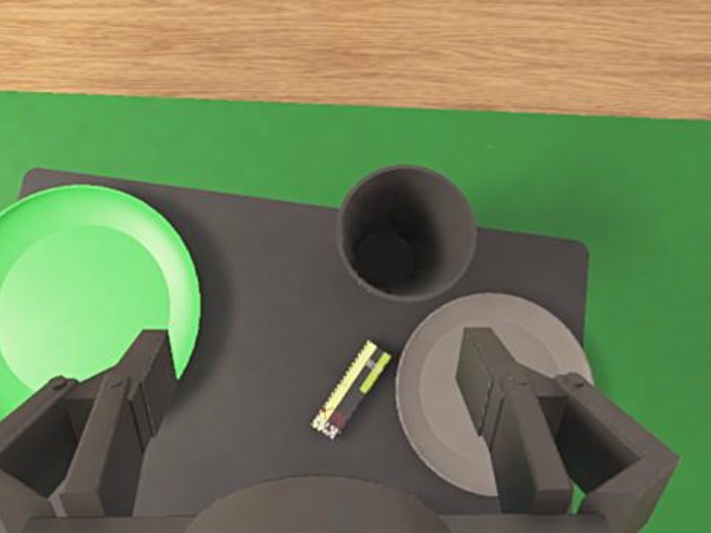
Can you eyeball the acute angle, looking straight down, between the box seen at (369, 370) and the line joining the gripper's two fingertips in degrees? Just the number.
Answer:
55
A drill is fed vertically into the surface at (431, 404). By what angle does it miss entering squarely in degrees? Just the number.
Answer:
0
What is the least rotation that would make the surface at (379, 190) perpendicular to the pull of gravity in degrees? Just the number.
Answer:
83
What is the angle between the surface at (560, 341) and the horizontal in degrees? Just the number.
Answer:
25
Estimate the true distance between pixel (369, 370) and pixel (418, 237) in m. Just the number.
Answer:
0.095
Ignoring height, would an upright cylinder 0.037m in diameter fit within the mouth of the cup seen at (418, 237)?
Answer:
Yes.
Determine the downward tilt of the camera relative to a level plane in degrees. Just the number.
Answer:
81
